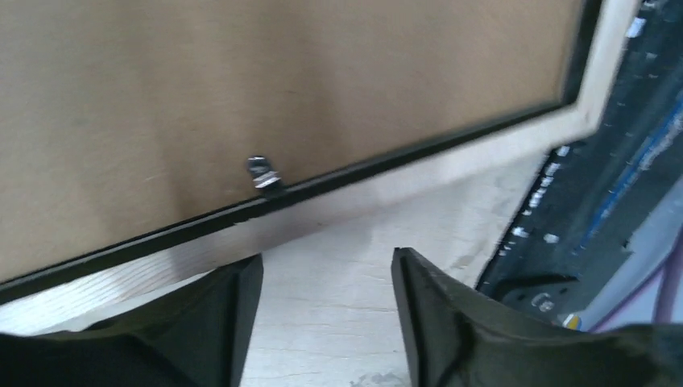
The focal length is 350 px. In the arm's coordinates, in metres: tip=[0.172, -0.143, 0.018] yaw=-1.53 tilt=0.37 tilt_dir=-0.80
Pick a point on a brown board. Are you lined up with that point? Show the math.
Brown board: at (157, 89)
Spot straight below the gripper: (323, 239)
Offset right in the image ≈ -0.047 m
Offset up in the image ≈ 0.075 m
Image right, in the arm's axes = (cos(yaw), sin(yaw)) = (cos(-1.53), sin(-1.53)) = (0.041, -0.999)
Image up, in the arm's axes = (-sin(yaw), cos(yaw)) = (0.999, 0.041)
Move = offset right · image right + offset up · image up = -0.047 · (0.041, -0.999) + 0.075 · (0.999, 0.041) = (0.073, 0.050) m
Target = tip + move = (0.172, -0.143) + (0.073, 0.050) = (0.245, -0.093) m
Length of the move = √(0.073² + 0.050²) = 0.088 m
Lined up (within 0.02 m)? 0.088 ≥ 0.02, so no
